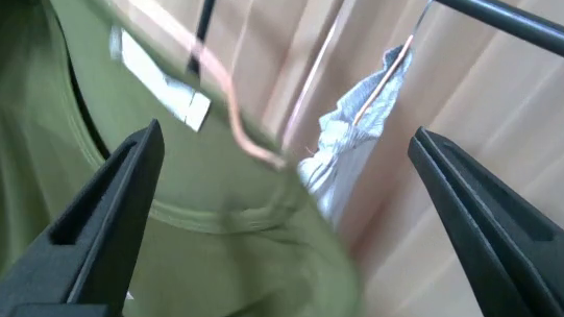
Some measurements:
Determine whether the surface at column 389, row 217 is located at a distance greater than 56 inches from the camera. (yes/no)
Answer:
no
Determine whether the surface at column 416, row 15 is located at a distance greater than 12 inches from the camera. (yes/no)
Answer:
yes
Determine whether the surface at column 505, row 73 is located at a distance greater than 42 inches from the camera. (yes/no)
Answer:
no
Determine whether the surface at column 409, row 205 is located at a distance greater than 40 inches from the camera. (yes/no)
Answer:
no
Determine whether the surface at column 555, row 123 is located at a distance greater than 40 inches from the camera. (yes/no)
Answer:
no
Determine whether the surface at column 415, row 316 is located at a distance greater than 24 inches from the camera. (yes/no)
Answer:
yes
